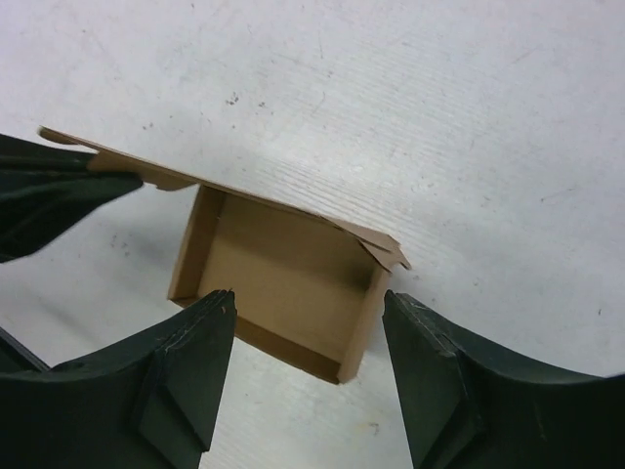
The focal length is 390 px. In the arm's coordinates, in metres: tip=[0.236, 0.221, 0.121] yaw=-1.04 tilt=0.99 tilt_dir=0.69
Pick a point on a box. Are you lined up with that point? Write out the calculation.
Box: pixel (307, 274)
Going straight down, the gripper lands at: (342, 277)
Error right in the picture ≈ -0.024 m
Error up in the picture ≈ 0.003 m
Picture right, in the arm's axes = (cos(yaw), sin(yaw)) = (cos(-1.04), sin(-1.04)) = (0.506, -0.862)
Picture up, in the arm's axes = (-sin(yaw), cos(yaw)) = (0.862, 0.506)
Move = error right * picture right + error up * picture up = -0.024 * (0.506, -0.862) + 0.003 * (0.862, 0.506) = (-0.010, 0.022) m
New position = tip + move = (0.236, 0.221) + (-0.010, 0.022) = (0.226, 0.243) m
Distance to move = sqrt((-0.010)^2 + 0.022^2) = 0.024 m
Lined up (within 0.02 m)? 0.024 >= 0.02, so no
